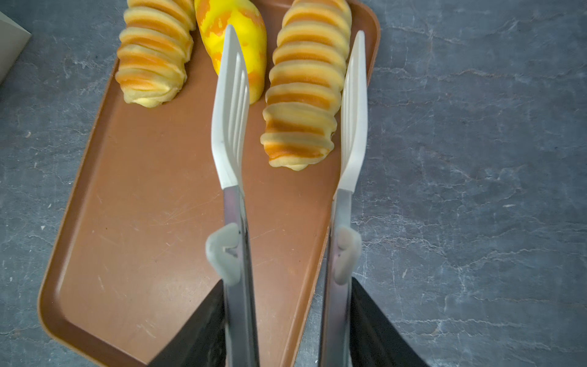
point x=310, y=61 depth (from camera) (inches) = 6.4
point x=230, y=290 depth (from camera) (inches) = 2.8
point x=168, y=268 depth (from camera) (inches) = 8.1
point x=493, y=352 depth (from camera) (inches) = 6.4
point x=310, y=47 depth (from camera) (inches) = 6.4
